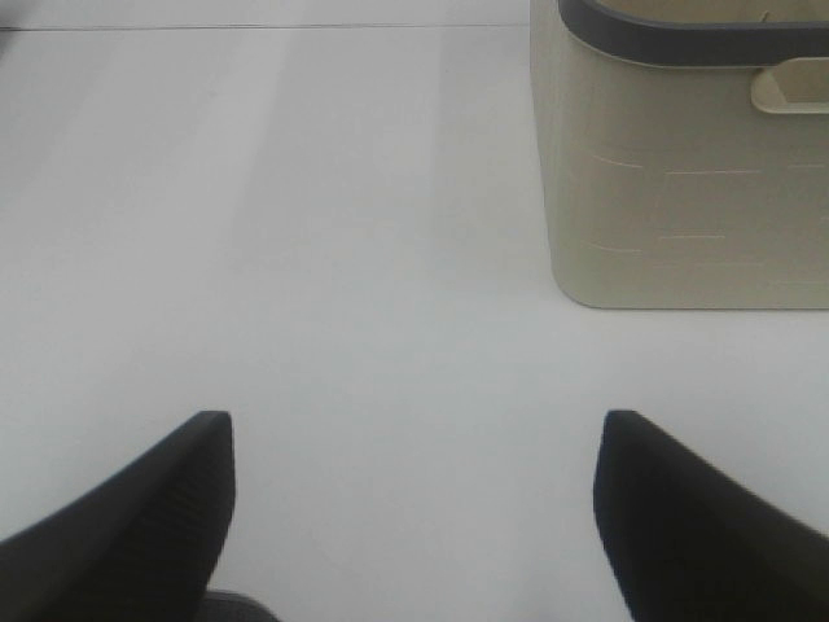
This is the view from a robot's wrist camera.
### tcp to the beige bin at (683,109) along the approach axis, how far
0.212 m.

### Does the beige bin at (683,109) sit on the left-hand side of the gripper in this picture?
no

